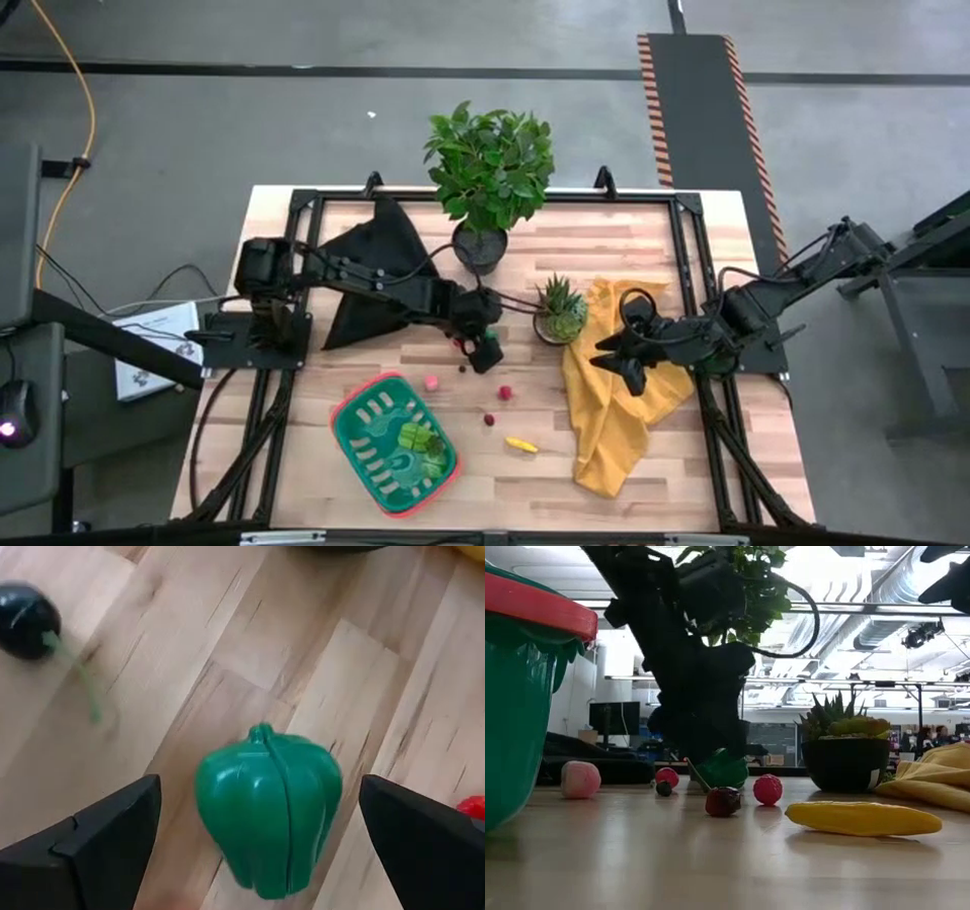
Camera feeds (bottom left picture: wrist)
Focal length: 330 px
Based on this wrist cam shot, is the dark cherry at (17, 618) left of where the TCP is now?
yes
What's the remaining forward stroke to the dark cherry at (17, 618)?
18 mm.
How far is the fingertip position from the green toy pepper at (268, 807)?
13 mm away.
